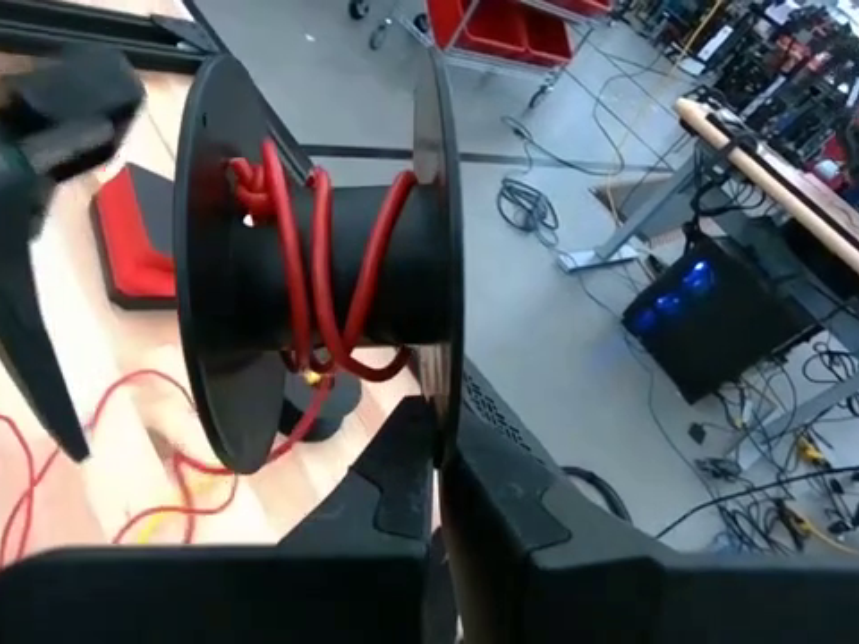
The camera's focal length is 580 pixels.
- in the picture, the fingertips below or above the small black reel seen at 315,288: below
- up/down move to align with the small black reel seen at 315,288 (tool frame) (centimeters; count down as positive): -2.5
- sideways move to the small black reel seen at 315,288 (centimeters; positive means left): +2.2
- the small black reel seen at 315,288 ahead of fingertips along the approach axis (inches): 0.2
